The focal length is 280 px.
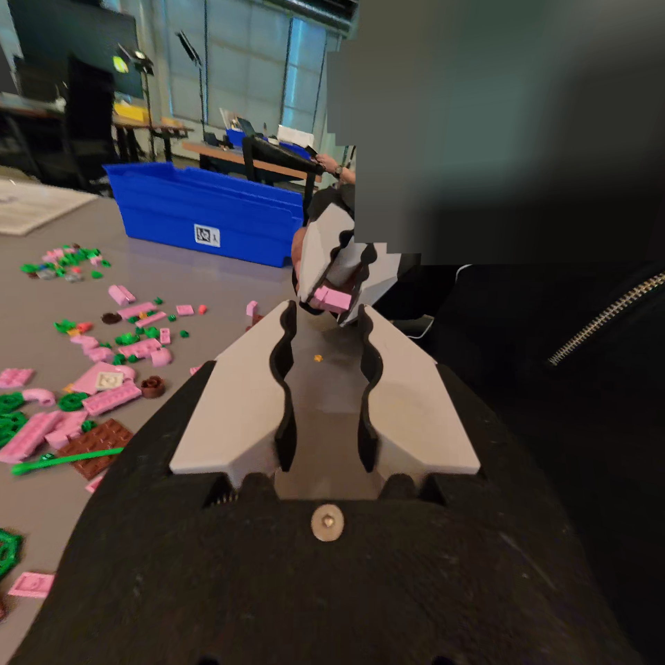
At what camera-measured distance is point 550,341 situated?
0.193 metres

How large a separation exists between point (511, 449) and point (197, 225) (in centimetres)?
51.5

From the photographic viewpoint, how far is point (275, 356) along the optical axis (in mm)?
97

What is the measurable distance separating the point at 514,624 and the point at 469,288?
0.913ft

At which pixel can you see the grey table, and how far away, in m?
[215,287], 0.397 m

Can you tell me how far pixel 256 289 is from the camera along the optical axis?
42.1cm

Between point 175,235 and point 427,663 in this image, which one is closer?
point 427,663

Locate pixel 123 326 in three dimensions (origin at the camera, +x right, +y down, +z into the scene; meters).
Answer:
(-0.216, -0.007, 0.288)

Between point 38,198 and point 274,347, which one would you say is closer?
point 274,347

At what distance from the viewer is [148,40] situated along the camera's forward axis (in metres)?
4.852

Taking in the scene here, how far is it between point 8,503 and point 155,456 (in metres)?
0.172

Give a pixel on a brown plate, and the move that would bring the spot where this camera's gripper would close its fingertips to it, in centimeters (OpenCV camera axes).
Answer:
[97, 446], offset (-15.4, 8.9, 3.1)

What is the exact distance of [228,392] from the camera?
3.22 inches

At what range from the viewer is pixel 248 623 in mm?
39

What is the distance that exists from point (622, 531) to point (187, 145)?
1938 mm

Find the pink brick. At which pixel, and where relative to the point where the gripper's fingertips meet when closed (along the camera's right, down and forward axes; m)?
(334,300), offset (0.001, -0.003, -0.002)

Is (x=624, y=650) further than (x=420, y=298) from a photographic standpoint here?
No

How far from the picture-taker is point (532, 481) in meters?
0.061

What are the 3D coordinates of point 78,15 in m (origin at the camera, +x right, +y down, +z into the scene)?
(-3.393, -4.234, 3.721)

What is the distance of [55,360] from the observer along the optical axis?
235 mm

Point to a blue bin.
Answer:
(201,212)
